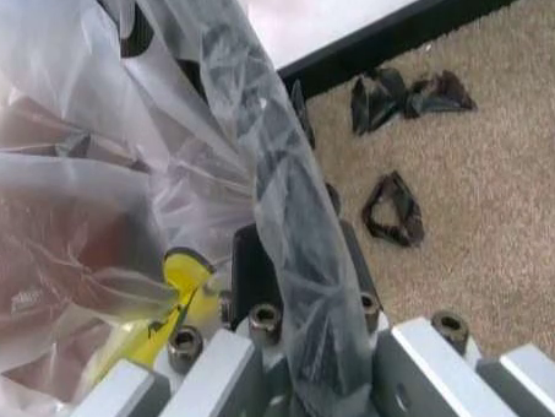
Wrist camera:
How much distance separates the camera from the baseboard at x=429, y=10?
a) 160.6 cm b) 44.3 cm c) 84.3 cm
b
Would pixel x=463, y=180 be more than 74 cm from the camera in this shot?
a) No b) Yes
a
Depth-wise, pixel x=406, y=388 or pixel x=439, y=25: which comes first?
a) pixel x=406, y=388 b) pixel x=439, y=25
a
